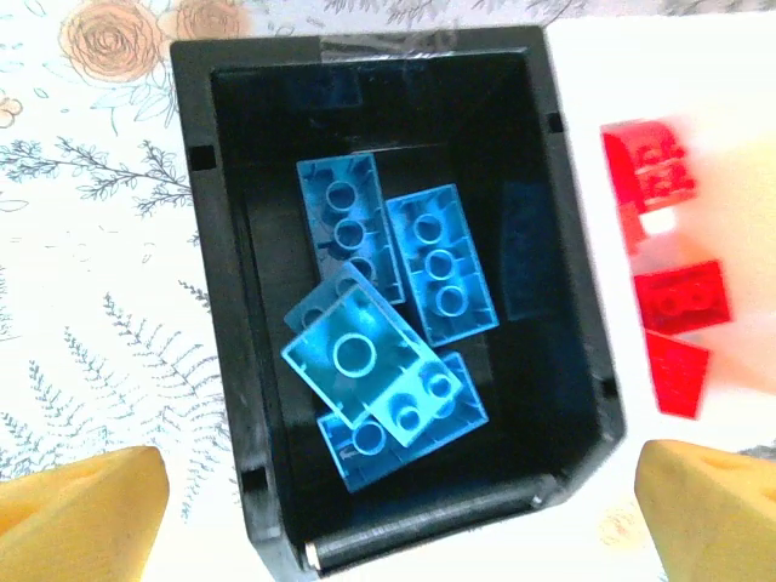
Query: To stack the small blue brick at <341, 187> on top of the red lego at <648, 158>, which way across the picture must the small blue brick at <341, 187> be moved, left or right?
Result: Right.
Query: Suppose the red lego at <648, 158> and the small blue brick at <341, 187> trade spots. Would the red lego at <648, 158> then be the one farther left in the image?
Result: Yes.
